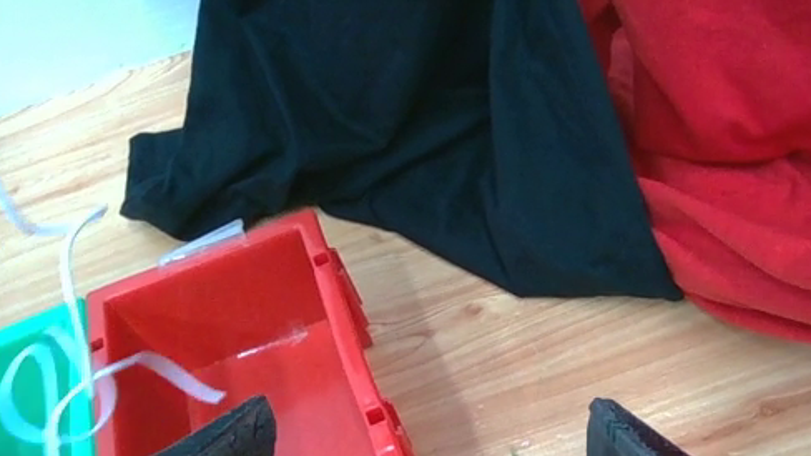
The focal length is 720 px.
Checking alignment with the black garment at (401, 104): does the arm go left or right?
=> Relative to the end effector, the black garment at (401, 104) falls on the left.
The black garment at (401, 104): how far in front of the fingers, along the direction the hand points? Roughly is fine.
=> For the fingertips to be even with the black garment at (401, 104), the arm must advance 28 cm.
